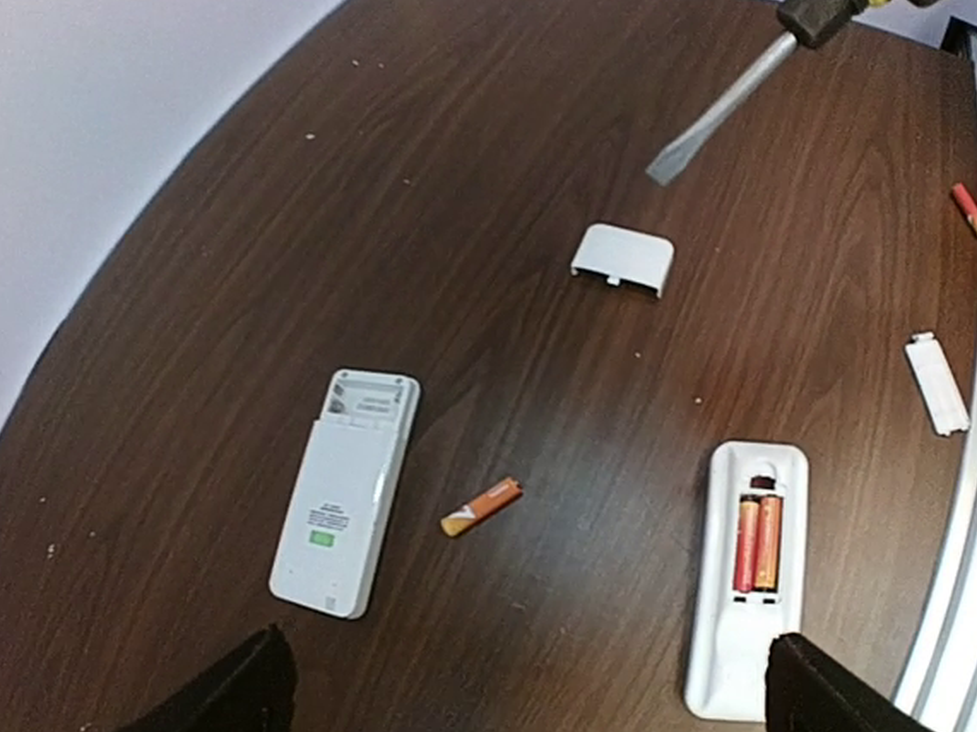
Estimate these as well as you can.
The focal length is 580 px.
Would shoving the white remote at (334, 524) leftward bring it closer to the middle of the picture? No.
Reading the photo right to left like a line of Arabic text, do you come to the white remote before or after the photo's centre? After.
